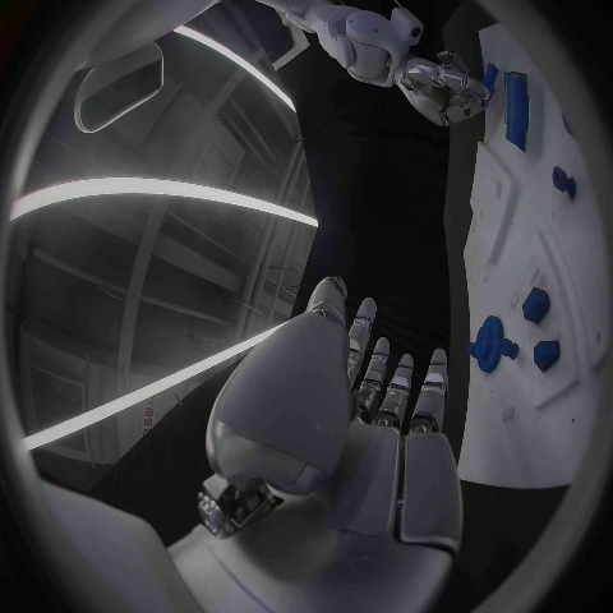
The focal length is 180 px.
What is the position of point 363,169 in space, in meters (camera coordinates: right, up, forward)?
(0.409, 0.839, 1.115)

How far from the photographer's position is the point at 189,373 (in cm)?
143.9

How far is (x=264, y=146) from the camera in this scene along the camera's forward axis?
6.934ft

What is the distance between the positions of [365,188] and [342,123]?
442 millimetres

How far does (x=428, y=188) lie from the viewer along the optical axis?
35.04 inches

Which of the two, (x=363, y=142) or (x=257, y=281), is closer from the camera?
(x=363, y=142)

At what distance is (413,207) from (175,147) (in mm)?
2441

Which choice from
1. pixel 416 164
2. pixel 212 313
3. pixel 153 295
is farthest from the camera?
pixel 212 313

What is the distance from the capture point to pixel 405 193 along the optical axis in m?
1.027

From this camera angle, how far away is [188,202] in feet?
5.185

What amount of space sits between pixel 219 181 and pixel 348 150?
1652 millimetres

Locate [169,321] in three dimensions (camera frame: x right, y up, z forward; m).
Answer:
(-1.810, -0.138, 1.815)

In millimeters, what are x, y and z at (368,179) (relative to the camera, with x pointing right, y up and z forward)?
(454, 790, 1149)

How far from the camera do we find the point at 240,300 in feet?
7.310

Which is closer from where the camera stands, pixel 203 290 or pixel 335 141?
pixel 335 141

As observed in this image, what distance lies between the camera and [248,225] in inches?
88.27

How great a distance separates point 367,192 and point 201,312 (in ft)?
7.155

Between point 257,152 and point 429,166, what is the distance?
2.257m

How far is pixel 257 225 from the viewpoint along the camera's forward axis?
91.61 inches

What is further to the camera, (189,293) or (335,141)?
(189,293)

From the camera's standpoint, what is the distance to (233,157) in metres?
1.861

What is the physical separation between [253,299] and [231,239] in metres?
0.713

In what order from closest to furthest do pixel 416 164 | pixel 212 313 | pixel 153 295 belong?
1. pixel 416 164
2. pixel 153 295
3. pixel 212 313
